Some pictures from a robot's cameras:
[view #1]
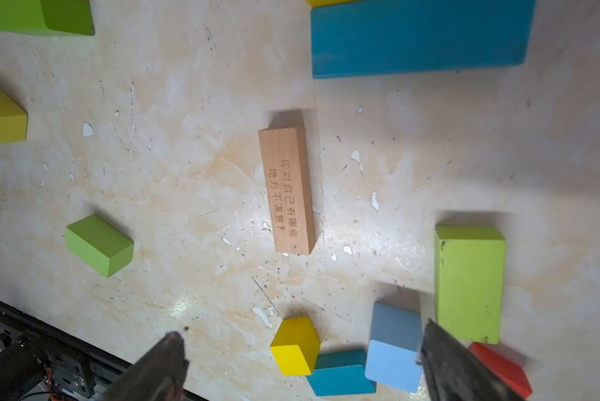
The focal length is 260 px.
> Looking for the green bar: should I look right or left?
right
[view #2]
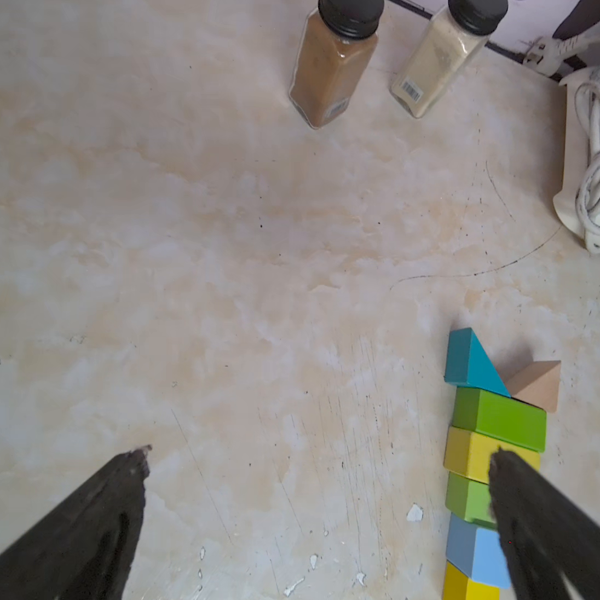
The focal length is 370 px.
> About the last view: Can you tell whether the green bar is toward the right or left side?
right
